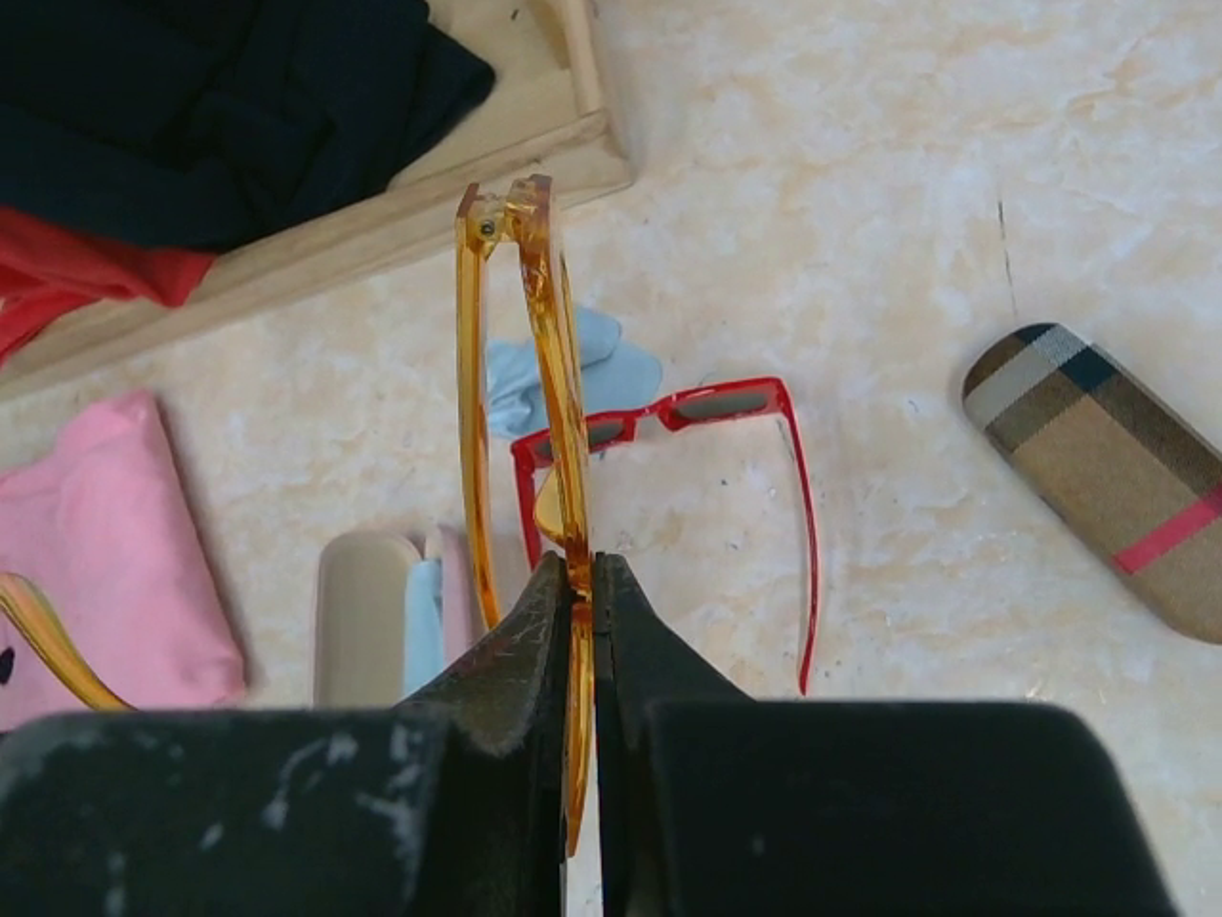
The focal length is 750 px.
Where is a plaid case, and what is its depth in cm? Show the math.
Pixel: (1117, 467)
Opposite edges: (1071, 529), (1178, 420)
Span in the image = √((1178 − 1071)² + (529 − 420)²) = 153 px
Physical span ≈ 6.1 cm
Depth = focal length × physical span / span in the image = 750 × 6.1 / 153 = 29.9 cm
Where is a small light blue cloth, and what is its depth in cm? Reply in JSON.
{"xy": [422, 600], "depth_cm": 42.9}
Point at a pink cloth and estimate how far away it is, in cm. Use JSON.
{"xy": [96, 520], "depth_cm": 48.5}
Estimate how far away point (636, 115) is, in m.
0.465
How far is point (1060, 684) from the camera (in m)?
0.335
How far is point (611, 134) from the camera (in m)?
0.410
